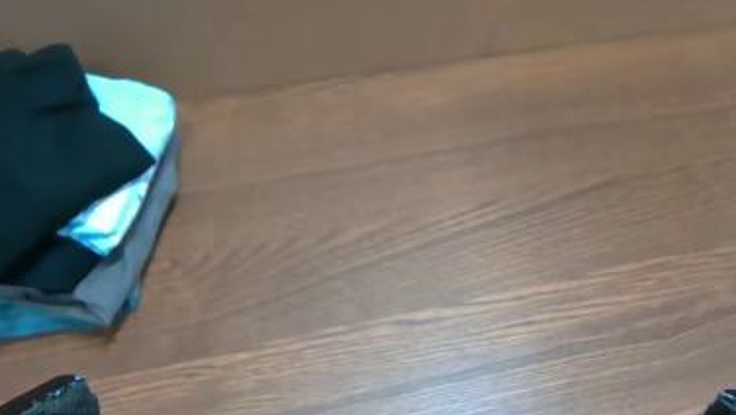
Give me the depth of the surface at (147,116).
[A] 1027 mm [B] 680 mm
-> B
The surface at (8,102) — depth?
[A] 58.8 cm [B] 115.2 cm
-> A
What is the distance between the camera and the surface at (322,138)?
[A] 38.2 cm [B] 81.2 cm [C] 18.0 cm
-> B
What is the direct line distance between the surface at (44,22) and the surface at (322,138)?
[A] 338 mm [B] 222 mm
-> A
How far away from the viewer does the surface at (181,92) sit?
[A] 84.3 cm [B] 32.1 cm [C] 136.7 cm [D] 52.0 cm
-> A
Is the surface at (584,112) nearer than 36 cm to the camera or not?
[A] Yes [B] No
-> B
